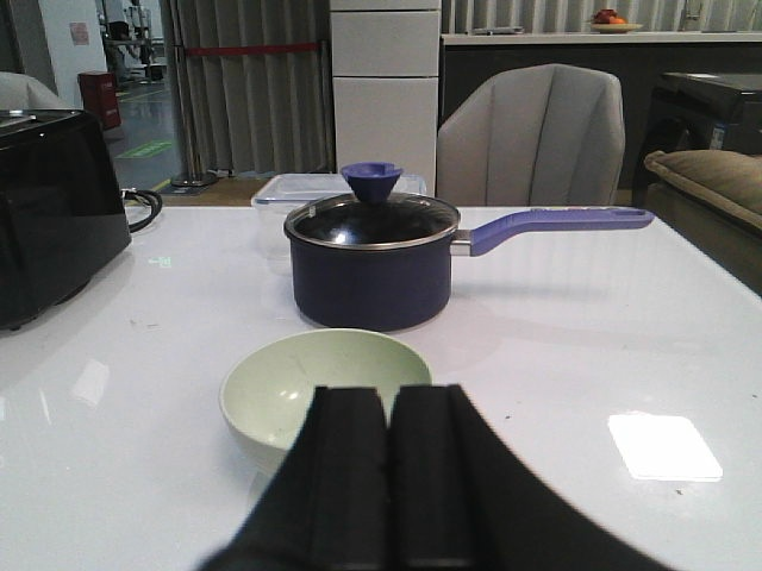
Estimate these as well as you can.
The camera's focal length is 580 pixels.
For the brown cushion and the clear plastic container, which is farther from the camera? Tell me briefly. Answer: the brown cushion
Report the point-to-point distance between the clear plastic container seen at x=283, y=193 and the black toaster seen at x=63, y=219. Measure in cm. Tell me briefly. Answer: 24.1 cm
